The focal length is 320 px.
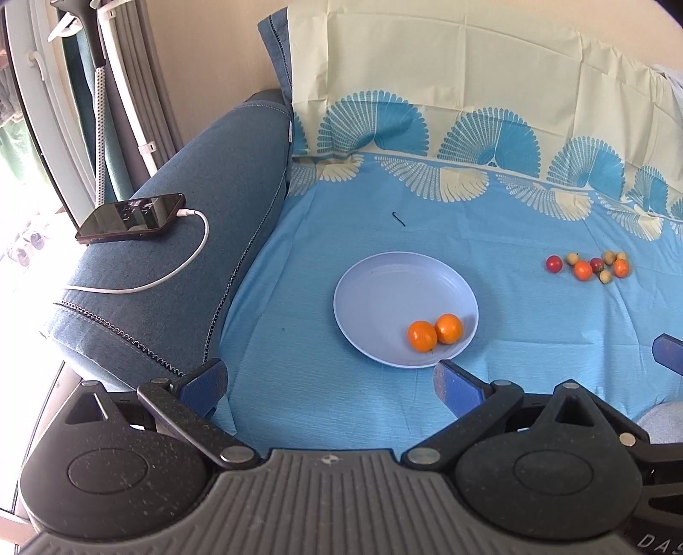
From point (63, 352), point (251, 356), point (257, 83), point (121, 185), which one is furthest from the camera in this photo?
point (257, 83)

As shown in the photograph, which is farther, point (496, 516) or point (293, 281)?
point (293, 281)

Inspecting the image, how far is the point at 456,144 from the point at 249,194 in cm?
48.4

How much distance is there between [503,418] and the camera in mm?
74

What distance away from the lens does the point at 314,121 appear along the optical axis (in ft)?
2.085

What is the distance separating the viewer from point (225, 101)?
0.833 metres

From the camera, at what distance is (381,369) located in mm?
370

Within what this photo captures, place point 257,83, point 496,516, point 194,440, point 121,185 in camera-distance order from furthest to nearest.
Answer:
1. point 257,83
2. point 121,185
3. point 194,440
4. point 496,516

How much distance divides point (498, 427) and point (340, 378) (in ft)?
0.999

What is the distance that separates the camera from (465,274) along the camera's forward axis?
471 mm

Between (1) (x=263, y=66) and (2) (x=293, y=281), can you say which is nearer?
(2) (x=293, y=281)

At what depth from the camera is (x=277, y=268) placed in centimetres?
49.1

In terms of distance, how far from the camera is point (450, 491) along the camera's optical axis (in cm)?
4.8

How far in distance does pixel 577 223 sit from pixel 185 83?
1154 mm

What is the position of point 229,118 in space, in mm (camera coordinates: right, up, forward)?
(-224, 363, 594)

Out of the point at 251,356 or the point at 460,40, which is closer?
the point at 251,356

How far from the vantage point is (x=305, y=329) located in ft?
1.367

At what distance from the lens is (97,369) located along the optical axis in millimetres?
236

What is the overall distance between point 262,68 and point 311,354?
2.670 ft

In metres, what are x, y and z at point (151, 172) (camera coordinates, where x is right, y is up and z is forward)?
(-0.496, 0.310, 0.728)

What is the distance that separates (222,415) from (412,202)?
49.4 cm

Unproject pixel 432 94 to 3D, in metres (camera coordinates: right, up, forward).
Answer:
(0.217, 0.420, 0.583)

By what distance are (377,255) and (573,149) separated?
0.625 meters
